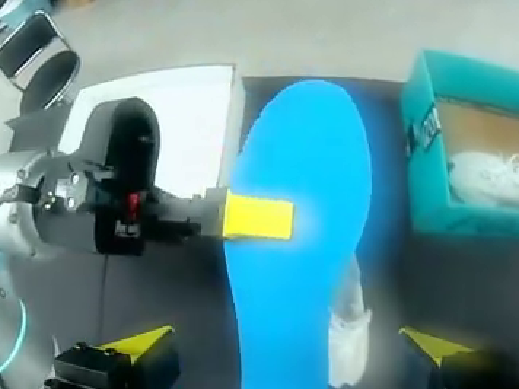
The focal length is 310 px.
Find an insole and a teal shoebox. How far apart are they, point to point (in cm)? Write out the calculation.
Insole: at (305, 152), depth ≈ 18.9 cm
Teal shoebox: at (443, 79), depth ≈ 48.9 cm
Offset in the image plane ≈ 36.0 cm
Depth offset = 48.9 − 18.9 = 30.0 cm
Straight-line distance = √(offset in the image plane² + depth offset²) = √(36.0² + 30.0²) = 46.9 cm
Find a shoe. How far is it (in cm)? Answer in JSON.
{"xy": [483, 178], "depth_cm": 45.0}
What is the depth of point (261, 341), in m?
0.183
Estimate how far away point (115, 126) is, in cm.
17.5
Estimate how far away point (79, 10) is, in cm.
191.2
